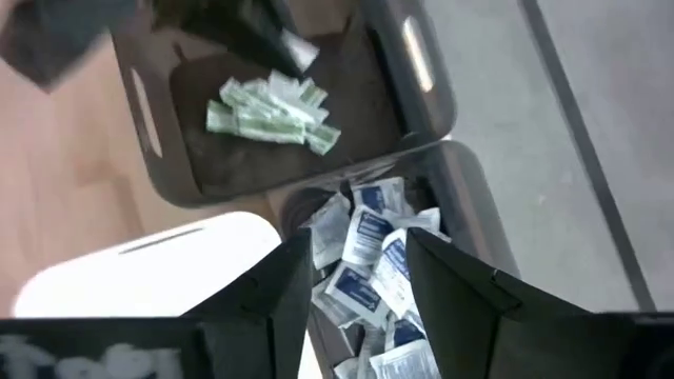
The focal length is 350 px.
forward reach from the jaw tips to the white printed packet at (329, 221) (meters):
0.156
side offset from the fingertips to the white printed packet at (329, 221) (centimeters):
left: 1.6
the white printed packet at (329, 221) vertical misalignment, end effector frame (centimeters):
down: 6.6
